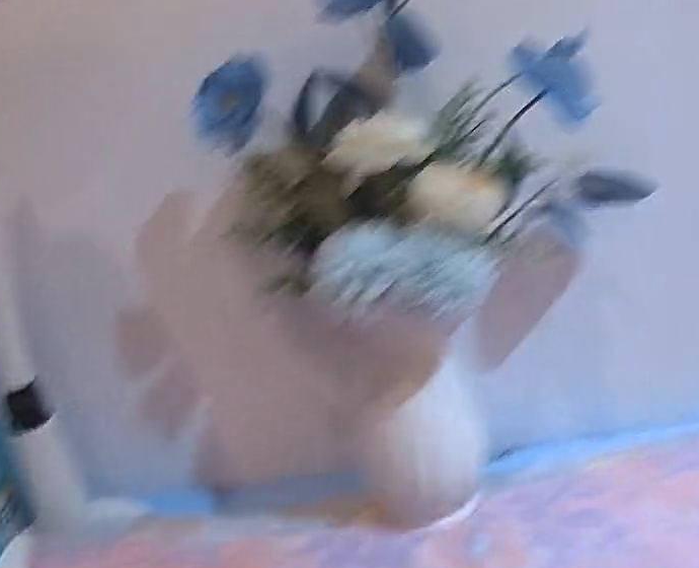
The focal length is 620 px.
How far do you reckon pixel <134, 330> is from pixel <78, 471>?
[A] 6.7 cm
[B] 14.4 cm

[B]

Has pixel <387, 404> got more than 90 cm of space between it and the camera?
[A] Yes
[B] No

[B]

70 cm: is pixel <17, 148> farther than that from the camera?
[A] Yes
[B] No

[B]

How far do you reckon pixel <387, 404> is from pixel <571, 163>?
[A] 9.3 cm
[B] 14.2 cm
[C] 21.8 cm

[C]

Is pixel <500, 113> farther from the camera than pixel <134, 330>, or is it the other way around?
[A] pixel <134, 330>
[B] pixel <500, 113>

[A]

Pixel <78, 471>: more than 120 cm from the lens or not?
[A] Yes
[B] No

[B]

